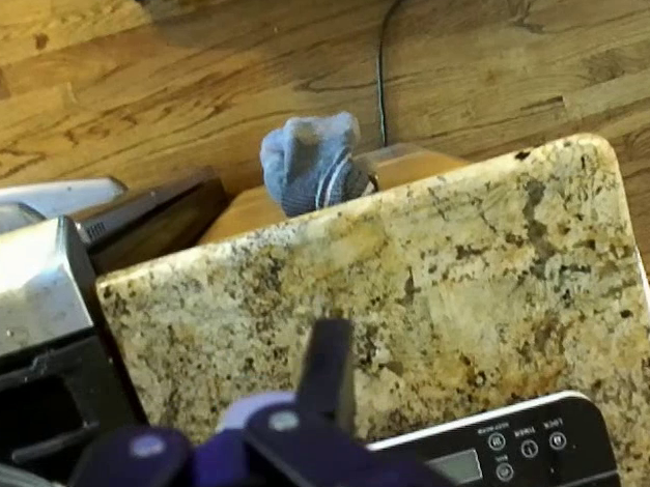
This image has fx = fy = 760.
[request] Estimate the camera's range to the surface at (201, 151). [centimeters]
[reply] The depth is 153.1 cm.
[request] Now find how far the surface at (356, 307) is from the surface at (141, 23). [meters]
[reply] approx 1.050 m
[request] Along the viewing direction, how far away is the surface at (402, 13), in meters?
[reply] Looks like 1.491 m.
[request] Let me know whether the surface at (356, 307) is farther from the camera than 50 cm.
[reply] Yes
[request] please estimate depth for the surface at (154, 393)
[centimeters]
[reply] Somewhere near 62.5 cm.
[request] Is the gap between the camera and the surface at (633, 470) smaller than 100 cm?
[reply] Yes
